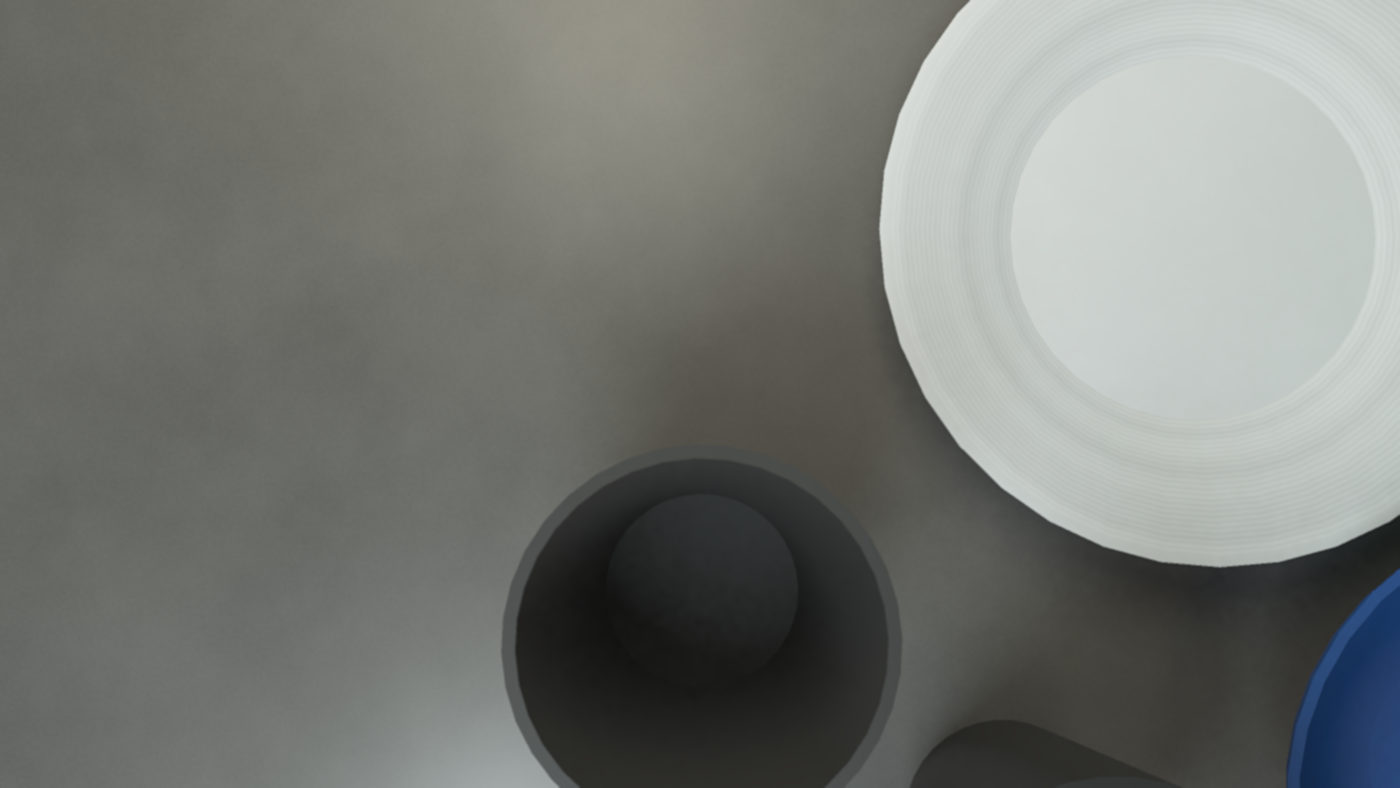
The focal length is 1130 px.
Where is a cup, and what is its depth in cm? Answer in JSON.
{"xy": [701, 629], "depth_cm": 32.3}
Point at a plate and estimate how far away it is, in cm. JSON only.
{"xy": [1161, 265], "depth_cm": 32.5}
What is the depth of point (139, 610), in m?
0.33
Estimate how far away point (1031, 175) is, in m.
0.33
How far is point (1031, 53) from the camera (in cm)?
31.9
